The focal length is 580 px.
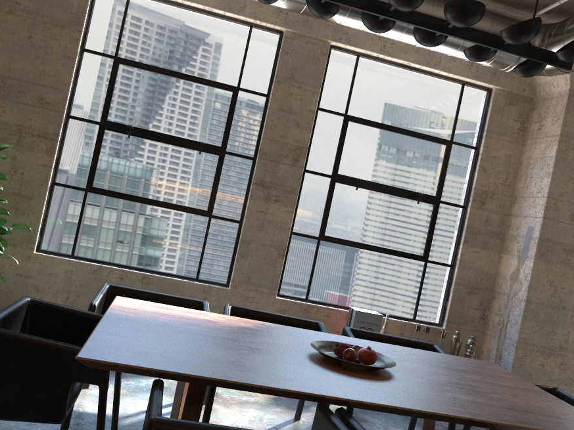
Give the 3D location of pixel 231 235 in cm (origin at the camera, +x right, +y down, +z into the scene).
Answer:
(-53, 20, 562)

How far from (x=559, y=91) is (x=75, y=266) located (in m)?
4.87

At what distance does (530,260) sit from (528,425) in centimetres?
338

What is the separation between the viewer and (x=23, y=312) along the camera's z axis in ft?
9.42

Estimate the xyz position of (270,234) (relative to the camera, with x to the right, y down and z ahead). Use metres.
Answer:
(-0.16, 0.19, 5.61)

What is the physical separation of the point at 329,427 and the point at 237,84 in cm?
404

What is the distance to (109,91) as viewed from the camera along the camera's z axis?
537cm

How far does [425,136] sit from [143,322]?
396cm

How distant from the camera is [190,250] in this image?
555 cm

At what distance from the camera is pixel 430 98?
19.4ft

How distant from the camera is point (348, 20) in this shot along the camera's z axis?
507 centimetres

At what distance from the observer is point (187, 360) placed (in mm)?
2343

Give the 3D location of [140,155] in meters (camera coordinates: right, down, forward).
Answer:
(-1.37, -0.55, 5.45)

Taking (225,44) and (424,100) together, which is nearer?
(225,44)

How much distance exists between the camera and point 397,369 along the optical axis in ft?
9.76

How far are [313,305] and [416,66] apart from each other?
2595mm

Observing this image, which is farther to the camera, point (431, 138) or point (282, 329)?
point (431, 138)

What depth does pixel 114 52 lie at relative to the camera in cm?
537

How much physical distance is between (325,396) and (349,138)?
3.85 meters

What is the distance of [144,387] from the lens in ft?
13.7

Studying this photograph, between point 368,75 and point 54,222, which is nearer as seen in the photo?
point 54,222

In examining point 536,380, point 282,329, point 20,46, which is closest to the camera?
point 282,329

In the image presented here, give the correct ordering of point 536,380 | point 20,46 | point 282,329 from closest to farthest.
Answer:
point 282,329
point 20,46
point 536,380
